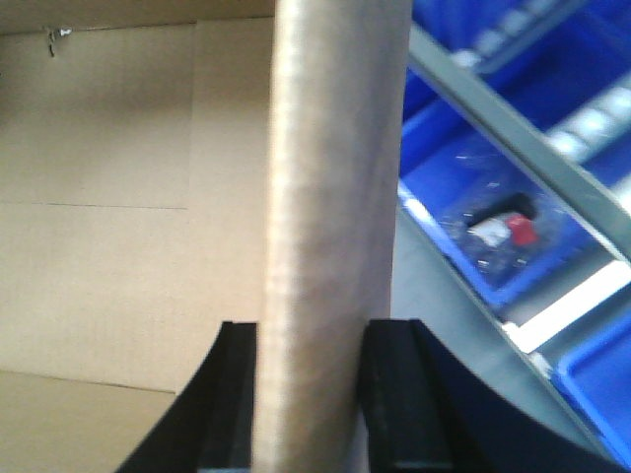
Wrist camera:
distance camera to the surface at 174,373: 33.4 cm.
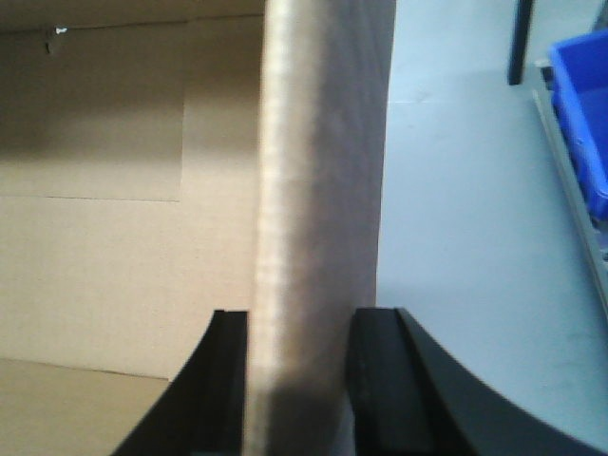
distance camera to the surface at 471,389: 7.6 cm.
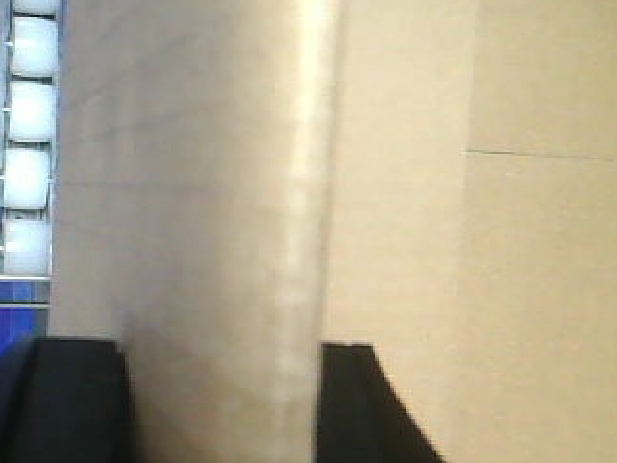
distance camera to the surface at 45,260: 45.1 cm.
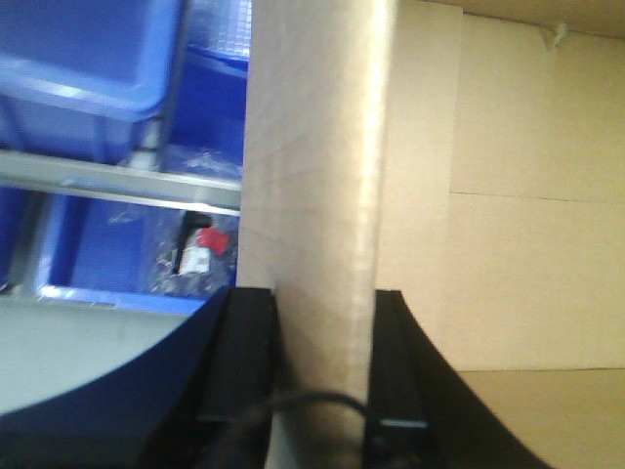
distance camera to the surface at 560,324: 35.5 cm.
